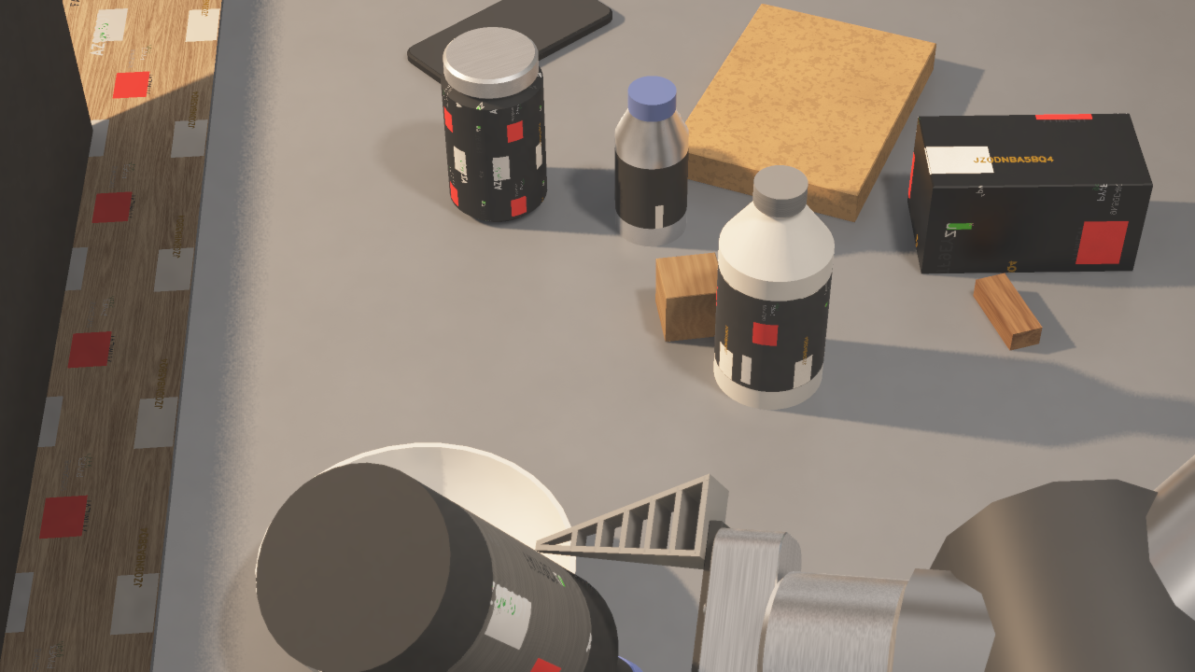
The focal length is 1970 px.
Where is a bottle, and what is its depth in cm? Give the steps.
Location: (651, 165)
Edges: (614, 161), (687, 161)
Span in the image = 687 − 614 = 73 px
Real span ≈ 4.6 cm
Depth = focal length × real span ÷ span in the image = 1970 × 4.6 ÷ 73 = 124.1 cm
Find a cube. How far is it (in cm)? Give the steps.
Location: (687, 296)
Edges: (686, 256), (686, 339)
Span in the image = 339 − 256 = 83 px
Real span ≈ 5.1 cm
Depth = focal length × real span ÷ span in the image = 1970 × 5.1 ÷ 83 = 121.0 cm
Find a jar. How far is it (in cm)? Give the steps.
Location: (494, 124)
Edges: (489, 27), (498, 221)
Span in the image = √((498 − 489)² + (221 − 27)²) = 194 px
Real span ≈ 12.6 cm
Depth = focal length × real span ÷ span in the image = 1970 × 12.6 ÷ 194 = 127.9 cm
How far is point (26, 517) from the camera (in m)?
1.909
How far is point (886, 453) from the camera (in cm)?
114.3
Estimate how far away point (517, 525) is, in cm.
107.3
